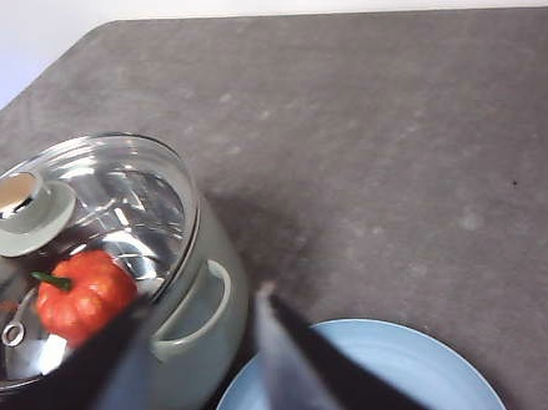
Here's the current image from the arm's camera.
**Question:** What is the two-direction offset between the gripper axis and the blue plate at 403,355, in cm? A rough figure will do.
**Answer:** 14 centimeters right and 18 centimeters down

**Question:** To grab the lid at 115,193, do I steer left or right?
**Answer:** Left

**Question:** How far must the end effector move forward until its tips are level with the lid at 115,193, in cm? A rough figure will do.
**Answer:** ~37 centimeters

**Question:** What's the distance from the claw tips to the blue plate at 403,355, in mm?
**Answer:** ~318 millimeters

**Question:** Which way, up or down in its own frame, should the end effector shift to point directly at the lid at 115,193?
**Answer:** Down

